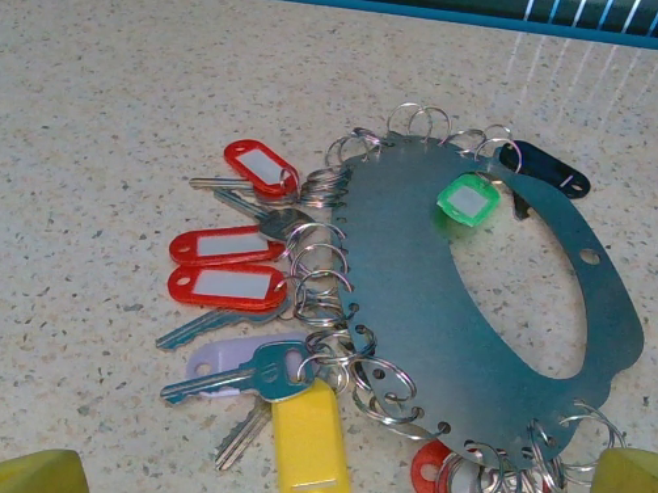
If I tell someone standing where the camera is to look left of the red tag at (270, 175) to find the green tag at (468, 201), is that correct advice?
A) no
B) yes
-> A
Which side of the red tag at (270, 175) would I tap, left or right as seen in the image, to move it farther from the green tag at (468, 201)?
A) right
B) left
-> A
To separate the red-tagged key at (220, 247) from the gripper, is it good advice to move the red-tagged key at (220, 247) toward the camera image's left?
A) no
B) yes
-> B
